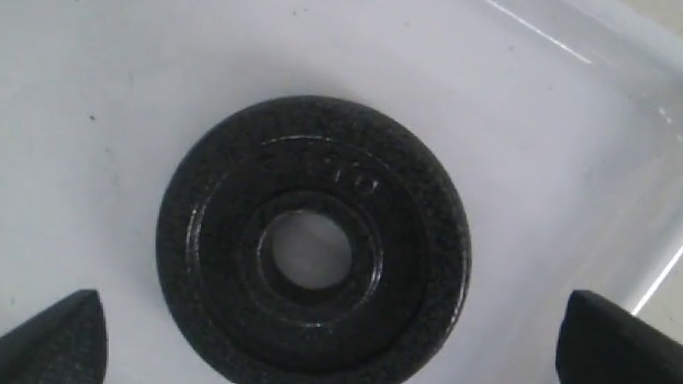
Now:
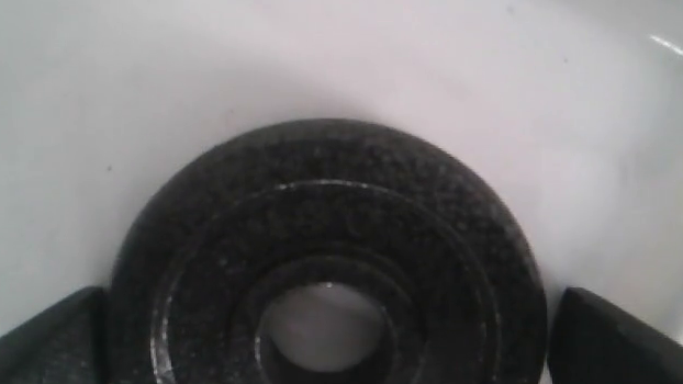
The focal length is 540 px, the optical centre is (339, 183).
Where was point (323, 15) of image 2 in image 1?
[391, 78]
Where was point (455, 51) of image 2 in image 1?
[473, 109]
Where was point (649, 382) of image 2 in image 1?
on the gripper
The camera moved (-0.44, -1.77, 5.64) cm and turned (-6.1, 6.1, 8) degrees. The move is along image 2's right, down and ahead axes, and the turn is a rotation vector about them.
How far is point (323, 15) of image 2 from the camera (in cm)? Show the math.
In image 1: (391, 78)
Lens distortion: small
Without the rotation = (391, 78) rotated by (6.1, -6.1, -8) degrees = (315, 15)
Parallax in x = 315 - 323 = -8 px, too small to triangulate
Estimated depth ≈ 10.5 cm
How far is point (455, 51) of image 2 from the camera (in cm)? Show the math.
In image 1: (473, 109)
Lens distortion: small
Without the rotation = (473, 109) rotated by (6.1, -6.1, -8) degrees = (400, 37)
Parallax in x = 400 - 455 = -55 px
Pixels from centre = 400 - 339 = 61 px
Depth = (focal length * move right - pixels from centre * move ahead) / parallax = (540 * (-0.44) - 61 * 5.64) / (-55) = (-237.6 - 344.04) / (-55) = -581.64 / (-55) = 10.6 cm
